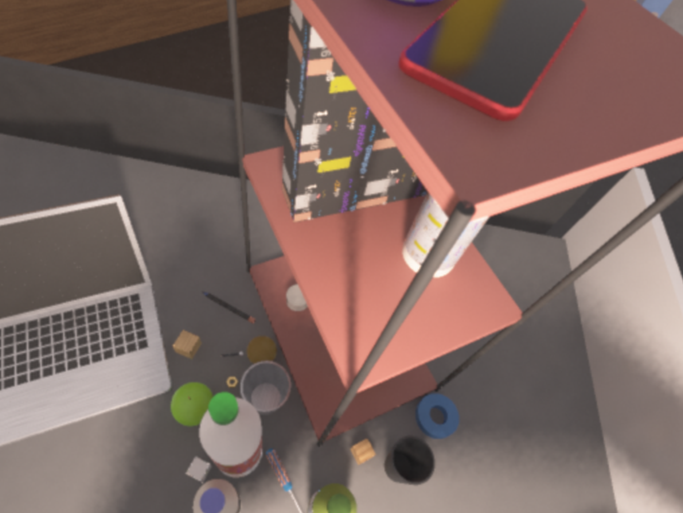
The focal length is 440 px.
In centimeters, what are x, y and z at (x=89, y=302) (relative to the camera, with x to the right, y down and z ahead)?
(-46.3, 8.4, 77.9)

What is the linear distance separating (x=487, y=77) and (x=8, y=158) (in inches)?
42.59

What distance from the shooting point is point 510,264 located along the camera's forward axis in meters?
0.980

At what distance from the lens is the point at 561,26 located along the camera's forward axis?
27.5cm

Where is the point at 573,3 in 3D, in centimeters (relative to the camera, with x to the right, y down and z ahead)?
(15.2, -16.7, 29.4)

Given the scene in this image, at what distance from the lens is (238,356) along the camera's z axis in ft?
2.566

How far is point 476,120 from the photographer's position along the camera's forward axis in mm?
229

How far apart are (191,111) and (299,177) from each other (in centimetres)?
61.1

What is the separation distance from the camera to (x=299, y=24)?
0.366 meters

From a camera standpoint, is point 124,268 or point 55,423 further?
point 124,268

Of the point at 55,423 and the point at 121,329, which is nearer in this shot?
the point at 55,423

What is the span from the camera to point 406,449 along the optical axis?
2.334ft

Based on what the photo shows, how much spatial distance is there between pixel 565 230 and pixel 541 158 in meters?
2.246

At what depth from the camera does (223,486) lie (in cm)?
57.2

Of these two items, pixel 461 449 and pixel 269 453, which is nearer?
pixel 269 453

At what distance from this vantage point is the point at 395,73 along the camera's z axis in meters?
0.241

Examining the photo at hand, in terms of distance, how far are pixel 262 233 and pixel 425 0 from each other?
700 mm
